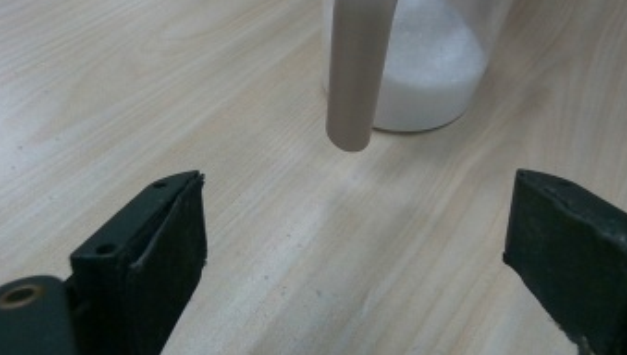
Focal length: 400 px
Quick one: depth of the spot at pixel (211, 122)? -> 195 millimeters
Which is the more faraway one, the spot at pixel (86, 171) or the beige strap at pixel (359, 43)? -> the spot at pixel (86, 171)
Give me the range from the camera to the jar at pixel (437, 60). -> 157 millimeters
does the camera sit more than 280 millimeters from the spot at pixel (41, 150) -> no
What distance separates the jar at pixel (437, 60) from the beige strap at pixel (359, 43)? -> 54 millimeters
